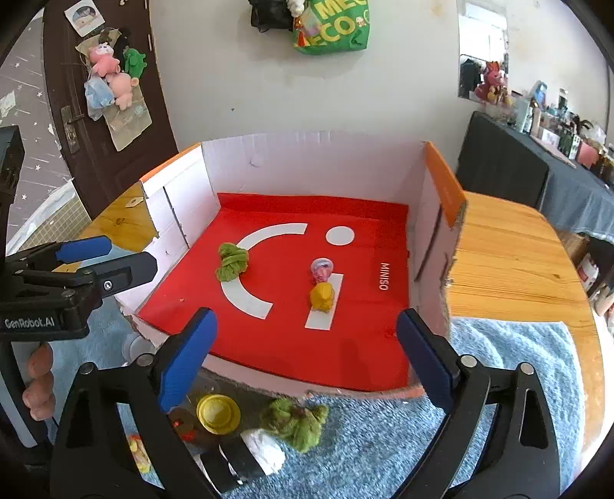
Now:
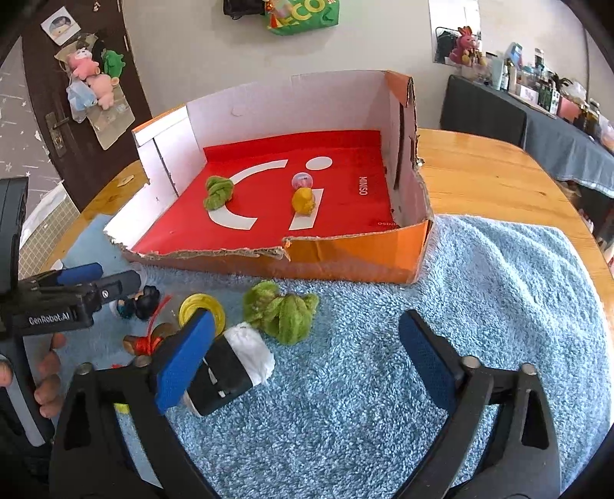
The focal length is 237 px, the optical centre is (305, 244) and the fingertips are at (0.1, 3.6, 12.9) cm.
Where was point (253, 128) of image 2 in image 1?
[272, 182]
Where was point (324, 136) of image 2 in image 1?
[348, 202]
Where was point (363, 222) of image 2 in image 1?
[380, 328]
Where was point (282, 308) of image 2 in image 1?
[297, 430]
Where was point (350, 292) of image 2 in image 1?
[358, 406]
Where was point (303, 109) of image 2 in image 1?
[329, 171]
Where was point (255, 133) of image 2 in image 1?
[274, 187]
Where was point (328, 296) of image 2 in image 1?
[337, 407]
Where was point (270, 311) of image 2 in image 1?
[286, 430]
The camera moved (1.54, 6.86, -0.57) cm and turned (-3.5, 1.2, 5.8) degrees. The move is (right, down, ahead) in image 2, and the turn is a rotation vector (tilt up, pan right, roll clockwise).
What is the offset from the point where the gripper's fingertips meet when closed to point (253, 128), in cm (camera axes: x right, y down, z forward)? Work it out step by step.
Same point in image 1: (272, 182)
Lens distortion: too large to triangulate
Depth ≈ 29.1 cm
Right of the camera ≈ -7.2 cm
Down from the camera ≈ -15.9 cm
Offset = (right, down, depth) − fingertips = (-7.2, -15.9, 29.1) − (0.1, 3.6, 12.9) = (-7.3, -19.5, 16.2) cm
Would closing now pinch that exact spot? no
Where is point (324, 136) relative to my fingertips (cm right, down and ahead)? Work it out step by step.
Same point in image 1: (348, 202)
Lens distortion: too large to triangulate
Depth ≈ 28.2 cm
Right of the camera ≈ 2.4 cm
Down from the camera ≈ -13.9 cm
Offset = (right, down, depth) − fingertips = (2.4, -13.9, 28.2) − (0.1, 3.6, 12.9) = (2.3, -17.5, 15.3) cm
Would closing now pinch that exact spot? no
